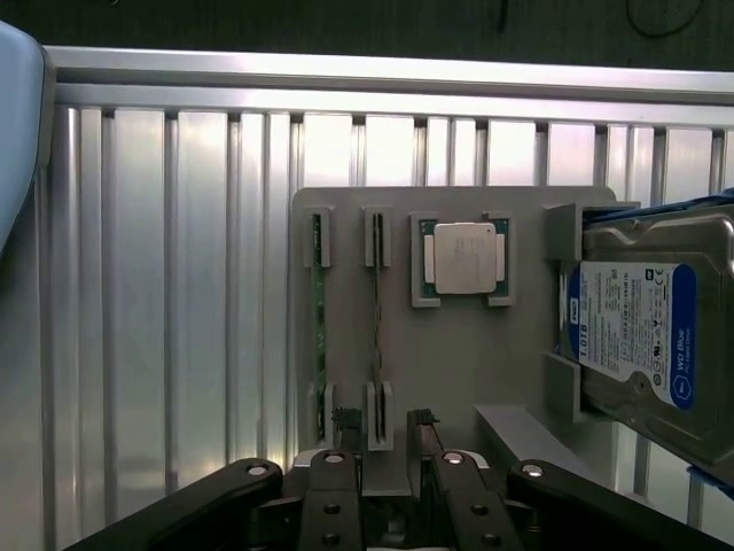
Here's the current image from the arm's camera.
1. Point to the processor.
column 466, row 258
2. The ram at column 375, row 310 and the point at column 44, row 40: which of them is farther from the lens?
The point at column 44, row 40.
3. Locate a hard drive and estimate the distance from the camera (mm).
column 642, row 333, 204mm
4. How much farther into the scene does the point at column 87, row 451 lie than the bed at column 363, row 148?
Not in this picture.
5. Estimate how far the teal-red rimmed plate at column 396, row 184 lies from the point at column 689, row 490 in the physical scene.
Not visible.
